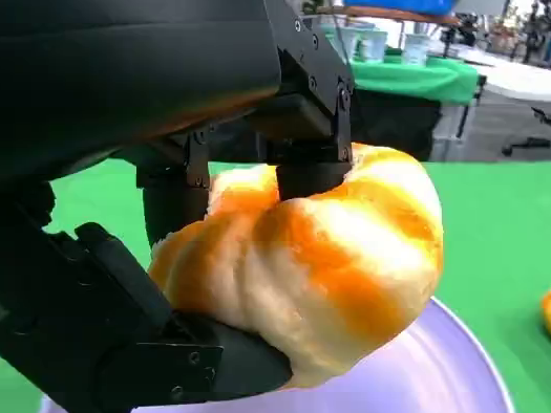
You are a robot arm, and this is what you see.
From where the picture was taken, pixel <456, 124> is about 33.3 in away.
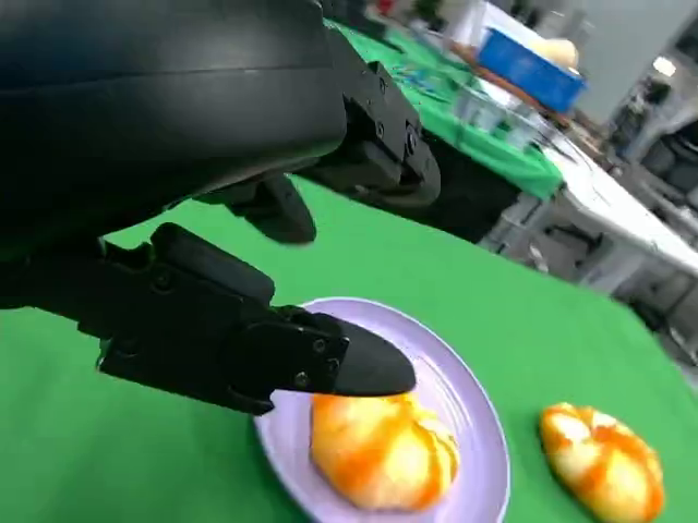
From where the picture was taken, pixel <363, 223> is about 20.8 in away.
